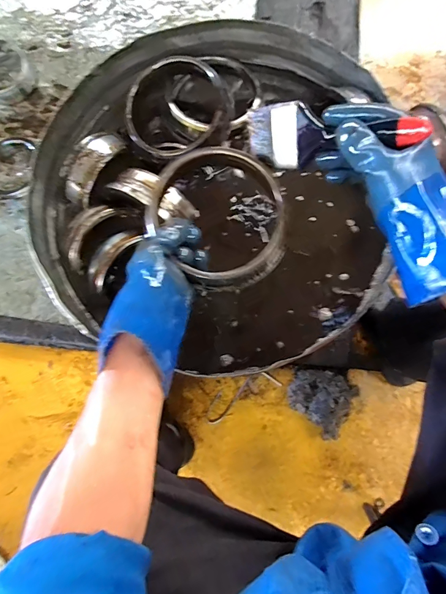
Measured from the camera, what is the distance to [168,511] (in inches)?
15.29

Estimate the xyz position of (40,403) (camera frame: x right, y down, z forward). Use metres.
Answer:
(-0.467, 0.271, 0.889)

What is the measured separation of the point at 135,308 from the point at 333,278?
34.1 centimetres

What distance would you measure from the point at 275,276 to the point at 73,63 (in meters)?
0.97

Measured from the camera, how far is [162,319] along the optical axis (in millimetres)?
351

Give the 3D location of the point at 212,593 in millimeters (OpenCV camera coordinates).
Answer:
(-11, 317, 373)

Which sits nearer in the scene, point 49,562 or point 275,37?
point 49,562

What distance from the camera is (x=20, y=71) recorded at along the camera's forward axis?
39.96 inches

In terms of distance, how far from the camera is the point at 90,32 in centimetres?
104.6

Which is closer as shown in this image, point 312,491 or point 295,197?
point 295,197

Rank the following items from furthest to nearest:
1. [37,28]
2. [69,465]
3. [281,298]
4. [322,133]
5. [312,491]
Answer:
[37,28]
[312,491]
[281,298]
[322,133]
[69,465]

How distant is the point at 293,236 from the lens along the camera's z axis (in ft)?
1.89

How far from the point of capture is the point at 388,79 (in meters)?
1.03

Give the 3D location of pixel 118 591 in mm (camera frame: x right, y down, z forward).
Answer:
(-79, 222, 262)

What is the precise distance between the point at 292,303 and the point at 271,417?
41.6 centimetres

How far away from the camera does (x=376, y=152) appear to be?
12.93 inches

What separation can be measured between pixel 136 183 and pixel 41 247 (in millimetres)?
179

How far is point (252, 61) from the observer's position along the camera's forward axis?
62.2 cm

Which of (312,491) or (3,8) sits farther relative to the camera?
(3,8)

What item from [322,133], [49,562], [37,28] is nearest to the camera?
[49,562]

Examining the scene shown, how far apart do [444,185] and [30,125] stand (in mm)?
1107

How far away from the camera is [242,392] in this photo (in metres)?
0.87

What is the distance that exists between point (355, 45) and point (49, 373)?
128.7 centimetres
